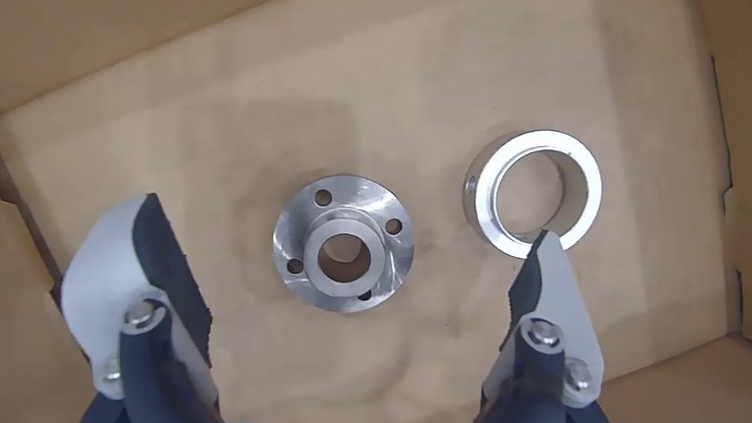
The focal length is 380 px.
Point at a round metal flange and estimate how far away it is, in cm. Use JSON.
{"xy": [359, 196], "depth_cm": 14.5}
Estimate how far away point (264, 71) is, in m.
0.142
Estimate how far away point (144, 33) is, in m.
0.132
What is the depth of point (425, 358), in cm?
16.5
